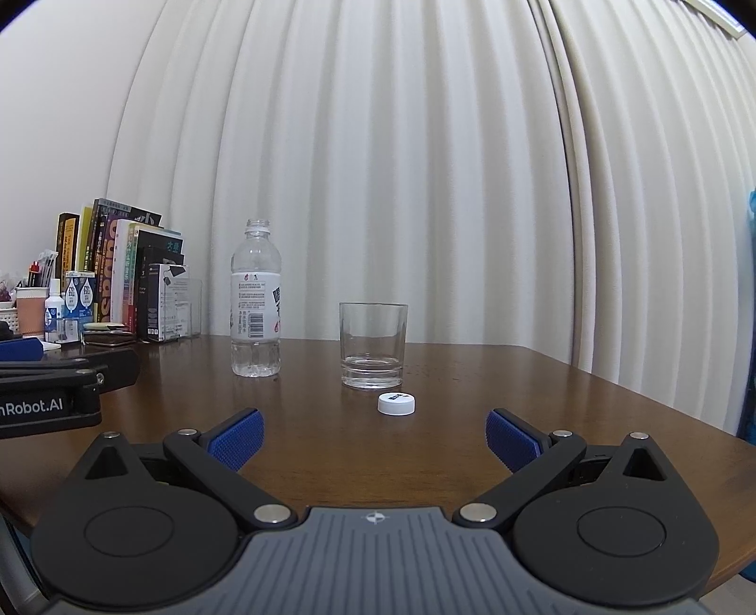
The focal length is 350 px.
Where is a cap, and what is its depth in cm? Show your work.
Position in the image: (397, 403)
Opposite edges: (377, 404), (415, 404)
Size in the image = 415 - 377 = 38 px
Real size ≈ 3.0 cm
Distance = focal length * real size / size in the image = 350 * 3.0 / 38 = 27.6 cm
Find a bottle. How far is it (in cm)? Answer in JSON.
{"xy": [255, 303], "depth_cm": 36.4}
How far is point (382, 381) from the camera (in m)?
0.354
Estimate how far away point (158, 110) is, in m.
0.755
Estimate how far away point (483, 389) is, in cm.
35.2
